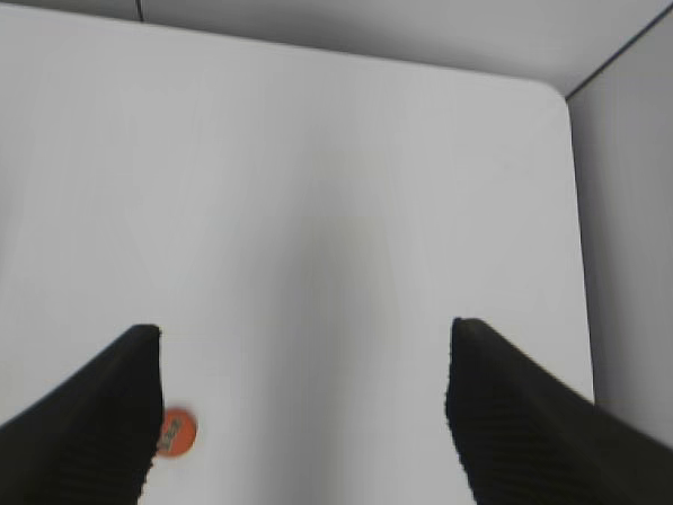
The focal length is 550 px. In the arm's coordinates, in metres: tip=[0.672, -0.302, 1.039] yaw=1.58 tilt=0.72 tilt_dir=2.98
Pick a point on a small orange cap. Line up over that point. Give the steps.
Small orange cap: pixel (178, 434)
Going straight down, the gripper lands at: (244, 397)
Offset right in the image: about -0.041 m
Offset up in the image: about -0.024 m
Image right, in the arm's axes = (cos(yaw), sin(yaw)) = (cos(1.58), sin(1.58)) = (-0.009, 1.000)
Image up, in the arm's axes = (-sin(yaw), cos(yaw)) = (-1.000, -0.009)
Move = offset right * image right + offset up * image up = -0.041 * (-0.009, 1.000) + (-0.024) * (-1.000, -0.009) = (0.024, -0.041) m
Target = tip + move = (0.672, -0.302) + (0.024, -0.041) = (0.696, -0.343) m
Length of the move = sqrt(0.024^2 + (-0.041)^2) = 0.048 m
Lined up to begin with (within 0.02 m)? 0.048 >= 0.02, so no
